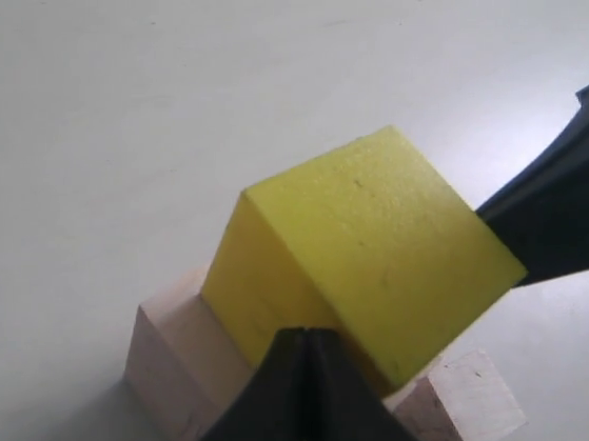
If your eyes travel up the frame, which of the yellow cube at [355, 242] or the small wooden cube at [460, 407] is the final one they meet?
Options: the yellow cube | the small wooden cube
the yellow cube
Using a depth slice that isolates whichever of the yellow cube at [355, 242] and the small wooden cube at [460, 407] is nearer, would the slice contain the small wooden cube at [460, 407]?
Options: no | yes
no
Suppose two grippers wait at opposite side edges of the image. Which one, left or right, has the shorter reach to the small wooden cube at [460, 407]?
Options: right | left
right
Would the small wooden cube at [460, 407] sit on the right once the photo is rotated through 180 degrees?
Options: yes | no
no
